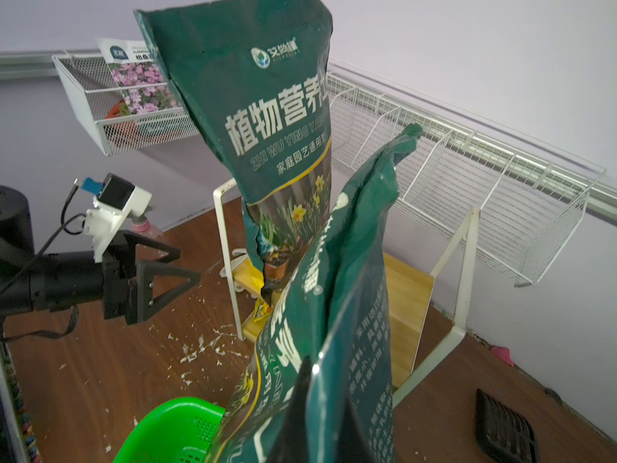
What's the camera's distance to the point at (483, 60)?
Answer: 413 mm
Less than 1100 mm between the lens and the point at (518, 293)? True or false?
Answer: true
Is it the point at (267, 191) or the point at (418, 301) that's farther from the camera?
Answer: the point at (418, 301)
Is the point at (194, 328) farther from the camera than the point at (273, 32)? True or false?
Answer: true
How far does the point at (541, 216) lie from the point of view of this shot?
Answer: 461 mm
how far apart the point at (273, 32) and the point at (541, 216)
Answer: 530 mm
